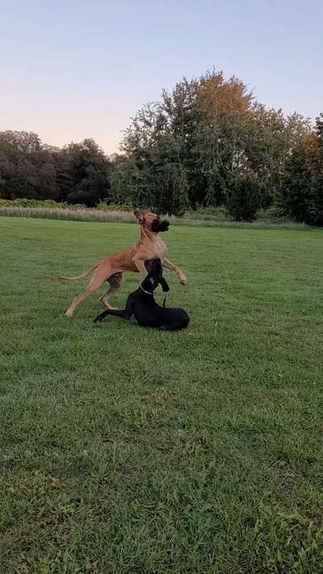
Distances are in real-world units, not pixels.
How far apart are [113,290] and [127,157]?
125ft

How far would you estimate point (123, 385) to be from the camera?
297 cm

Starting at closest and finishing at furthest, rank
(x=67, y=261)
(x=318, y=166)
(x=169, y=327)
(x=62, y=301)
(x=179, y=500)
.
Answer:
1. (x=179, y=500)
2. (x=169, y=327)
3. (x=62, y=301)
4. (x=67, y=261)
5. (x=318, y=166)

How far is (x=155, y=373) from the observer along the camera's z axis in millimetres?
3189

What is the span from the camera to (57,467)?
203cm

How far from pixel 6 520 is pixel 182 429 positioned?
1.06 meters

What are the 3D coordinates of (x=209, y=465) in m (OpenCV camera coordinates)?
(0.24, 0.91, 2.05)

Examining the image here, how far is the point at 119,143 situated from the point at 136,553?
142ft

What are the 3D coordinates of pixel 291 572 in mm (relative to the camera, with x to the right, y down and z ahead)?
(476, 1051, 1478)

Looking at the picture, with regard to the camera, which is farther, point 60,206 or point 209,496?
point 60,206

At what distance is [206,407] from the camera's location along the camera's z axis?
8.75ft

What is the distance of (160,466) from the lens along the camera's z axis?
6.73ft

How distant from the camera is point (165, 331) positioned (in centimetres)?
438

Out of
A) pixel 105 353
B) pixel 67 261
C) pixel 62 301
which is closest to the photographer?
pixel 105 353

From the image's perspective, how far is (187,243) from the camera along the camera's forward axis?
48.5ft

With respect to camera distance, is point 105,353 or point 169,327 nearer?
point 105,353

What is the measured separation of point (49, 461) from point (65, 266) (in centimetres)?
718

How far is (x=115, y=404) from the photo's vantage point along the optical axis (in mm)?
2664

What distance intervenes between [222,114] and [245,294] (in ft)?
120

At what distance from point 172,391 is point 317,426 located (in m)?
0.98

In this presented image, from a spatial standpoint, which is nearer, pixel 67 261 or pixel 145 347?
pixel 145 347

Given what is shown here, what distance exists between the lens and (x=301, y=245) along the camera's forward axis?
1523 centimetres

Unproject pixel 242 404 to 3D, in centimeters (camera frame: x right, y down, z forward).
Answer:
(55, 80, 271)
